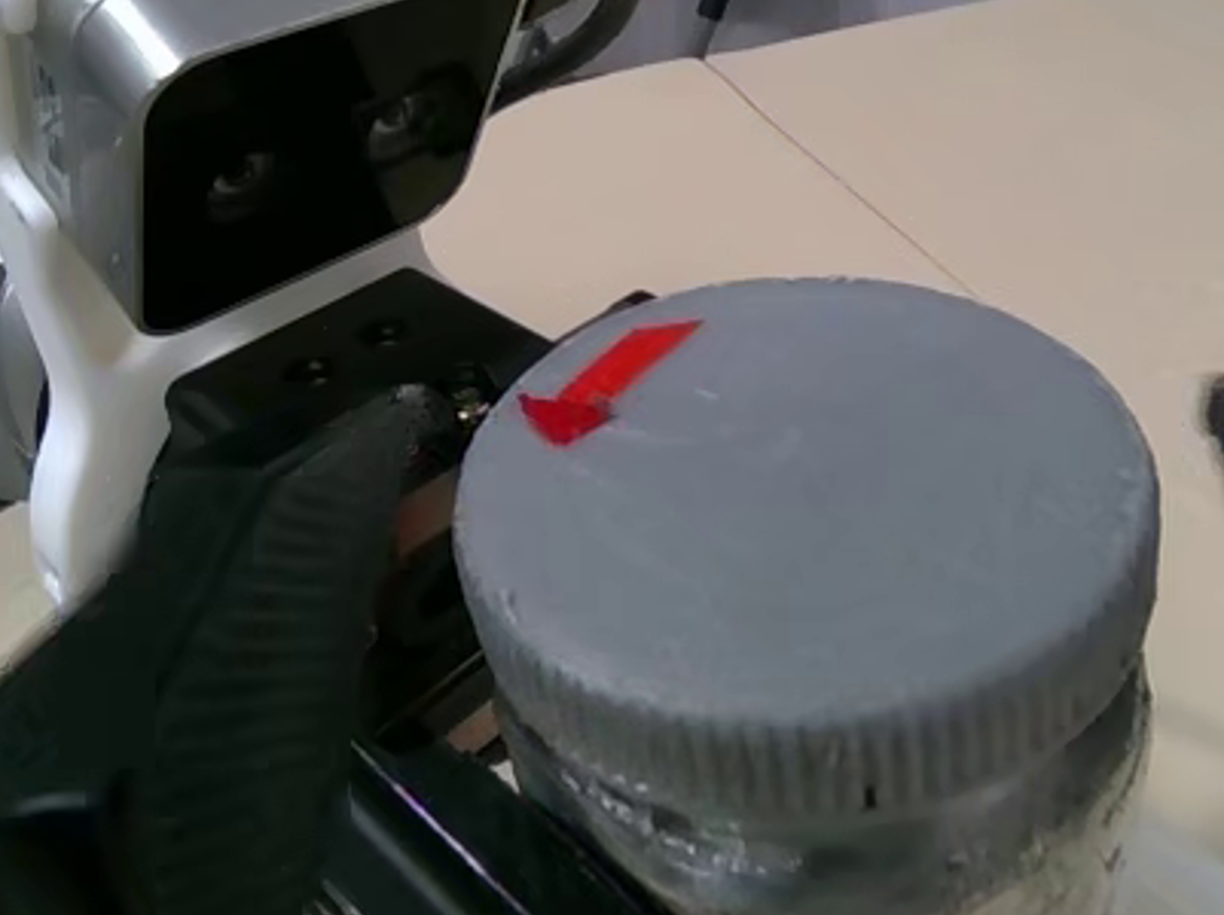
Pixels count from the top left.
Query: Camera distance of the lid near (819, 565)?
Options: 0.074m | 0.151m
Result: 0.074m
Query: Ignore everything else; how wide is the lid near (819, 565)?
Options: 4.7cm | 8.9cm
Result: 4.7cm
